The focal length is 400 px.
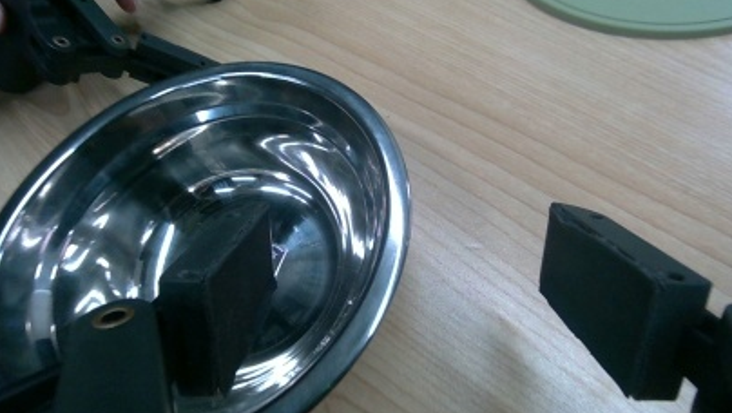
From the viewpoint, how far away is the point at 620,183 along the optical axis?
0.502 ft

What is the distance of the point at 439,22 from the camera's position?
22.1 cm

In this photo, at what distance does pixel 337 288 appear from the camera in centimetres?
13.6

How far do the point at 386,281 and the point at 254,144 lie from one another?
9.5cm

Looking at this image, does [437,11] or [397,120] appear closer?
[397,120]

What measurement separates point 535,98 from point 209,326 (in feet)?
0.56

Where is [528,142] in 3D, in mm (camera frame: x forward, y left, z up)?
(170, -71, 28)

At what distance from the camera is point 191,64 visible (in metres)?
0.19

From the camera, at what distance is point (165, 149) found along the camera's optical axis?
0.17 meters

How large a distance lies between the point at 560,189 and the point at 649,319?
0.10 metres

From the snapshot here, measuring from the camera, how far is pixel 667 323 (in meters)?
0.06

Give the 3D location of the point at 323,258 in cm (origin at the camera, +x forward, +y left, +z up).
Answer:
(15.0, 1.6, -2.0)

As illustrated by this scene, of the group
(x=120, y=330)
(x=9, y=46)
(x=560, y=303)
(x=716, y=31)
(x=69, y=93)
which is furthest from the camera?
(x=69, y=93)

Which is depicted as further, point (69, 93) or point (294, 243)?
point (69, 93)

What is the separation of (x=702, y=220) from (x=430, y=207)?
0.10 metres

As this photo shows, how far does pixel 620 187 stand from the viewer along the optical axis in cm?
15.2

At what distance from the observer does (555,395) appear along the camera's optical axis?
0.12 metres

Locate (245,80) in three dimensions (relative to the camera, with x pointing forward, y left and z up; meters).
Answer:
(0.154, 0.047, 0.049)

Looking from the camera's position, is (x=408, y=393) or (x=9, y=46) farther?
(x=9, y=46)

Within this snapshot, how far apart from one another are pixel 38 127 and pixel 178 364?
0.771 feet

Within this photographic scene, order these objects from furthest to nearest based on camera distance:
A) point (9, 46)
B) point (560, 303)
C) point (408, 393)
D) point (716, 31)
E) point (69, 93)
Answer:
point (69, 93) > point (9, 46) > point (716, 31) > point (408, 393) > point (560, 303)

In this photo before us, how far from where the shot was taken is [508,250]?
14.7 cm

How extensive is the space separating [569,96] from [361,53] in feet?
0.36
